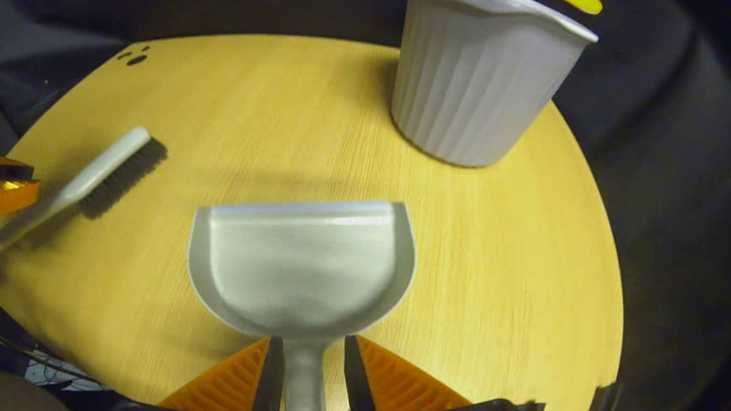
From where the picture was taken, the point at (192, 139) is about 253 mm away.
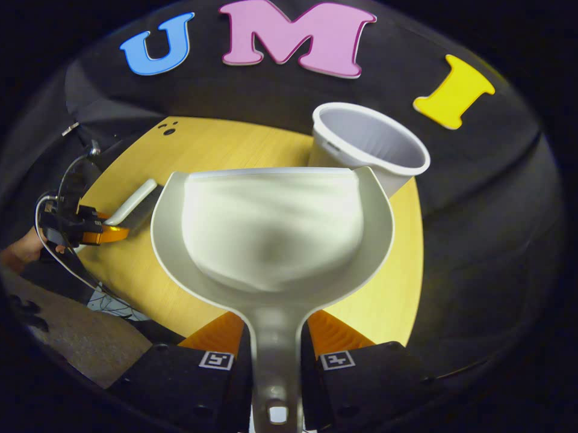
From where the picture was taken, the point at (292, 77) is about 328 mm away.
